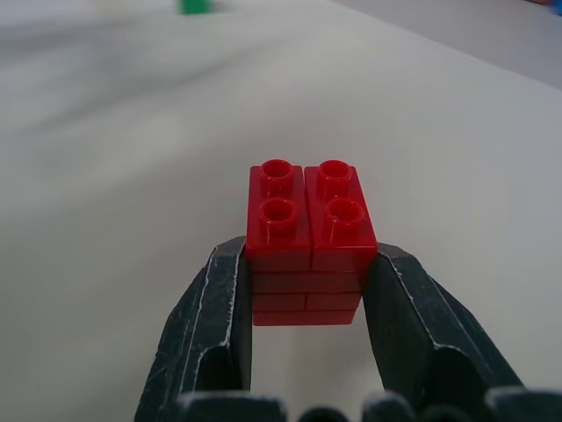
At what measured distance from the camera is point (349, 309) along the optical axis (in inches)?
3.81

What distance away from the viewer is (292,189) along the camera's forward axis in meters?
0.093

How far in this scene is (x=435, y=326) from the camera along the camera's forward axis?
0.060m

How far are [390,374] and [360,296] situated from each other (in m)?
0.024

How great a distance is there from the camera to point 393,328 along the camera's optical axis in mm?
70

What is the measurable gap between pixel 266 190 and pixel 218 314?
0.124ft

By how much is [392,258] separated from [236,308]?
3.6cm

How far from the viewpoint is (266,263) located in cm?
8.2

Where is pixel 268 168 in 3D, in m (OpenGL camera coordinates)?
(-0.002, 0.011, -0.093)

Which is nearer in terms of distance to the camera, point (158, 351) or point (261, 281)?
point (158, 351)

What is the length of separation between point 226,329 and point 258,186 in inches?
1.75

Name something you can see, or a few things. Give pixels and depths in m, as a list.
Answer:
- red cube (305, 236): 0.081 m

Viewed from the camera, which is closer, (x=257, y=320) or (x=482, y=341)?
(x=482, y=341)

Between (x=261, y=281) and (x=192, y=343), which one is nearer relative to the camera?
(x=192, y=343)

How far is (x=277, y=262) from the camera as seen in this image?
8.2cm

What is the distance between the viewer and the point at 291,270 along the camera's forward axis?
0.276 feet

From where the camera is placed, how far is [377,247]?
79mm

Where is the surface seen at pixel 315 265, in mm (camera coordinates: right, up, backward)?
(9, -13, -83)
